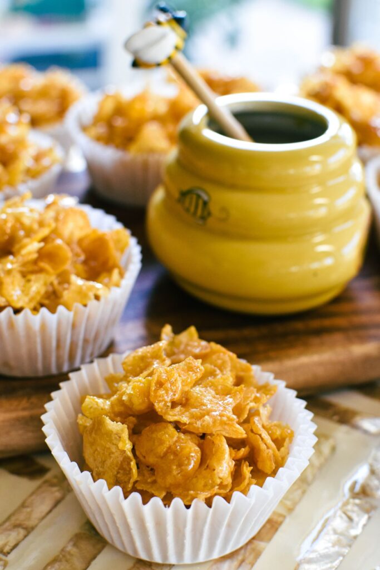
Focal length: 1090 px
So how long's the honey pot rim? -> The real-world length of the honey pot rim comes to approximately 63 millimeters.
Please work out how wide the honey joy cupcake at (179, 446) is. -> The physical width of the honey joy cupcake at (179, 446) comes out to 71 millimeters.
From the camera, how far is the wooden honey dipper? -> Seen from the camera, the wooden honey dipper lies at a depth of 386 millimeters.
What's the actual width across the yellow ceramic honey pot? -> From the image, the width of the yellow ceramic honey pot is estimated at 85 millimeters.
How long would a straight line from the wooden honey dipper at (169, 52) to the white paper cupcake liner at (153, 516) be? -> The wooden honey dipper at (169, 52) and the white paper cupcake liner at (153, 516) sit about 165 millimeters from each other.
